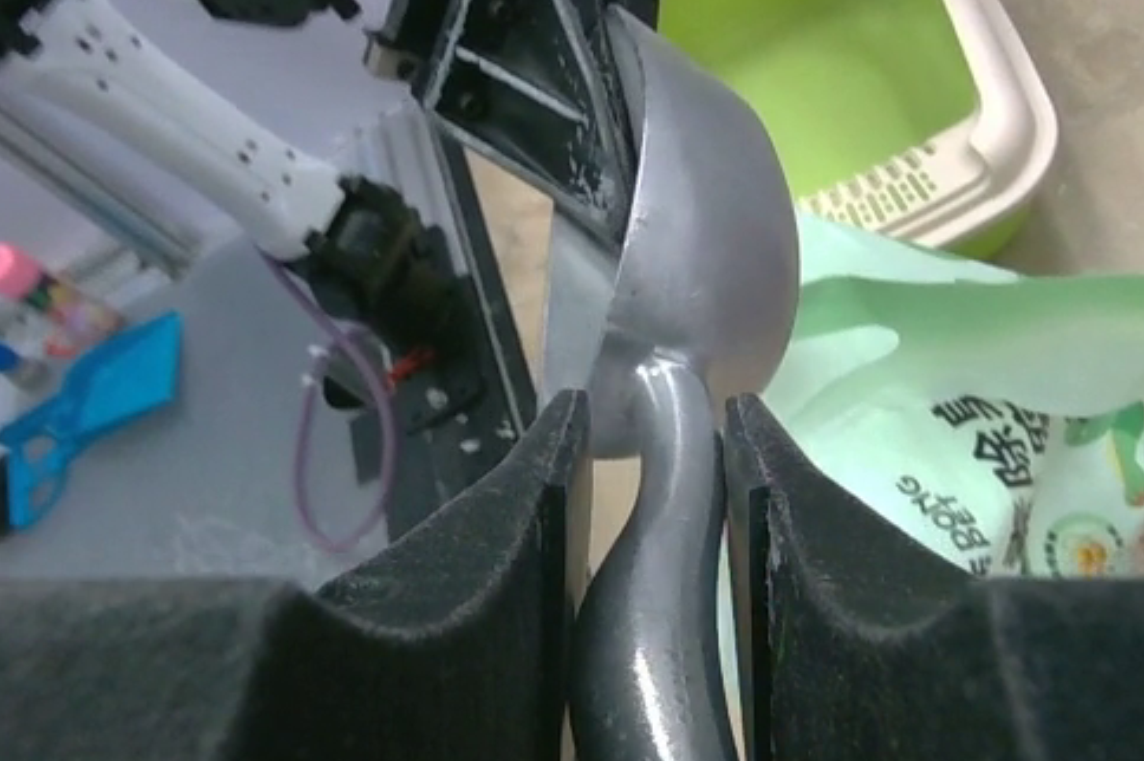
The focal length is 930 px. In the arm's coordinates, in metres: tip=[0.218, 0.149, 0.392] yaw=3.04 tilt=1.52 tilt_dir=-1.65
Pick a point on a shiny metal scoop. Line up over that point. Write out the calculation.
Shiny metal scoop: at (703, 287)
Spot straight below the gripper: (661, 408)
Gap right in the picture ~ 0.008 m
Gap up in the picture ~ 0.022 m
Picture right, in the arm's axes = (cos(yaw), sin(yaw)) = (cos(3.04), sin(3.04)) = (-0.995, 0.101)
Picture up, in the arm's axes = (-sin(yaw), cos(yaw)) = (-0.101, -0.995)
Move = gap right * picture right + gap up * picture up = 0.008 * (-0.995, 0.101) + 0.022 * (-0.101, -0.995) = (-0.010, -0.021) m
Target = tip + move = (0.218, 0.149) + (-0.010, -0.021) = (0.208, 0.128) m
Length of the move = sqrt((-0.010)**2 + (-0.021)**2) = 0.023 m
Lined up before moving (within 0.02 m)? 0.023 >= 0.02, so no
